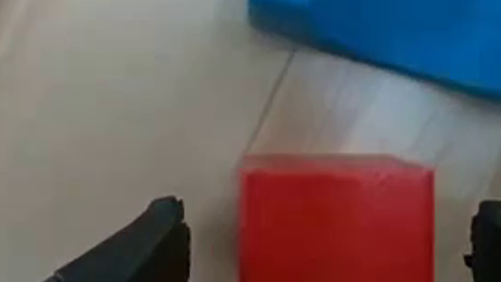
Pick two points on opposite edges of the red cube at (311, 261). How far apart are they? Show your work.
Actual size ≈ 2.8 cm
Edge pixels: (240, 261), (433, 261)
Apparent size = 433 - 240 = 193 px
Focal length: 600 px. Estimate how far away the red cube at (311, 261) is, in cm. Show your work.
Depth = focal length * actual size / apparent size = 600 * 2.8 / 193 = 8.7 cm
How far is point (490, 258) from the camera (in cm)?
9.5
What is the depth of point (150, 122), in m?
0.116
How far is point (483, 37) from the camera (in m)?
0.100
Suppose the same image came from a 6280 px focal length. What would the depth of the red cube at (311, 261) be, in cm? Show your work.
Depth = focal length * actual size / apparent size = 6280 * 2.8 / 193 = 91.1 cm
